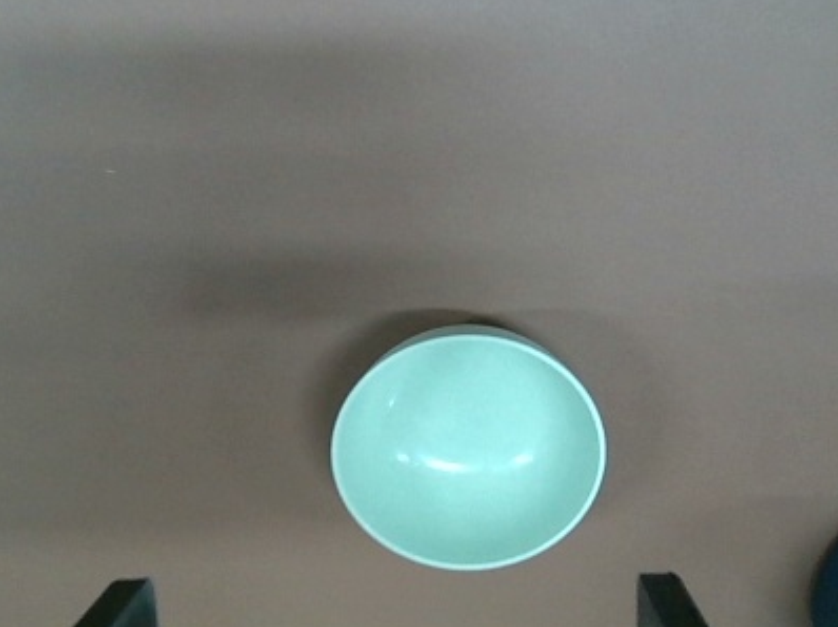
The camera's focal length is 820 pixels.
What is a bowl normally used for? It is used to hold food or liquids.
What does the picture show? A mint green bowl sits on a plain brownish-grey surface, with two dark gripper tips at the bottom edge and part of a dark blue object at the lower right.
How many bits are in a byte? Eight bits
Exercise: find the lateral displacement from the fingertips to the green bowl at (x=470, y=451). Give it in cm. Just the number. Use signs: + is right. 2.3
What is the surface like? It is a plain, brownish-grey flat surface.
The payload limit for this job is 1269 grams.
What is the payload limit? The payload limit is 1269 grams.
